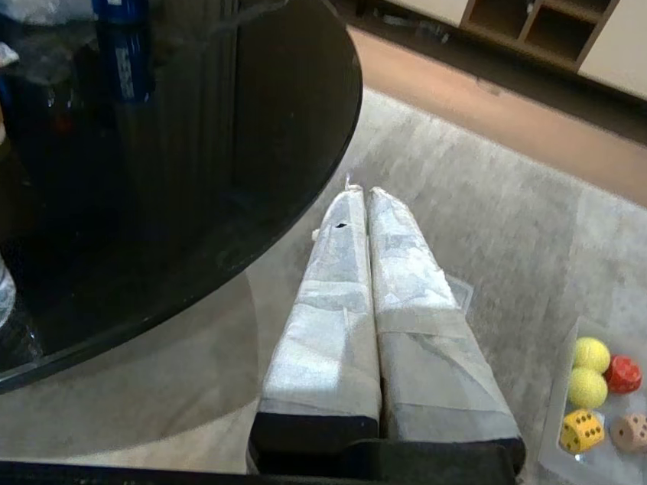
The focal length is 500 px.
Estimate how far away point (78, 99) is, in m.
0.494
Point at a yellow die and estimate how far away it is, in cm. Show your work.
Location: (580, 437)
Edge pixels: (559, 443), (597, 420)
Apparent size = sqrt((597 - 559)**2 + (443 - 420)**2) = 44 px
Real size ~ 6.8 cm
Distance = focal length * real size / apparent size = 500 * 6.8 / 44 = 77.3 cm
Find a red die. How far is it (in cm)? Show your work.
Location: (621, 376)
Edge pixels: (622, 355), (622, 393)
Apparent size = 393 - 355 = 38 px
Real size ~ 6.4 cm
Distance = focal length * real size / apparent size = 500 * 6.4 / 38 = 84.2 cm
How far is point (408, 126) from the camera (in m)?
1.324
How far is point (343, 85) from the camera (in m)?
0.582
